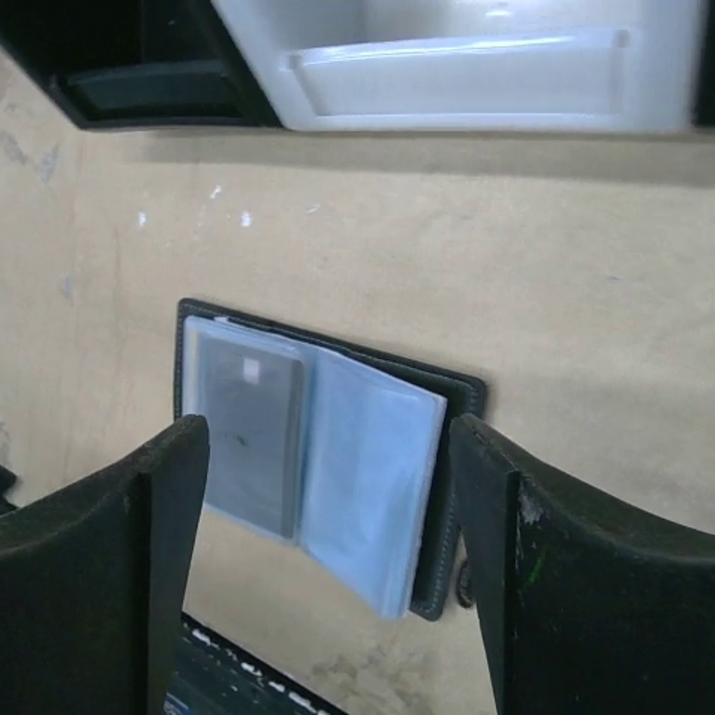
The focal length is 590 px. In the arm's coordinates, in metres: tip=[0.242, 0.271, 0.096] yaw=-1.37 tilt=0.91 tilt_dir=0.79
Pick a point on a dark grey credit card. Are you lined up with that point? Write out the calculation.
Dark grey credit card: pixel (250, 432)
Going straight down, the gripper lands at: (455, 377)
Gap right in the image ≈ -0.093 m
Gap up in the image ≈ -0.034 m
Image right, in the arm's axes = (cos(yaw), sin(yaw)) = (cos(-1.37), sin(-1.37)) = (0.199, -0.980)
Image up, in the arm's axes = (-sin(yaw), cos(yaw)) = (0.980, 0.199)
Move = gap right × image right + gap up × image up = -0.093 × (0.199, -0.980) + (-0.034) × (0.980, 0.199) = (-0.052, 0.084) m
Goal = tip + move = (0.242, 0.271) + (-0.052, 0.084) = (0.190, 0.355) m
Distance to move = √((-0.052)² + 0.084²) = 0.099 m
Lined up (within 0.02 m)? 0.099 ≥ 0.02, so no
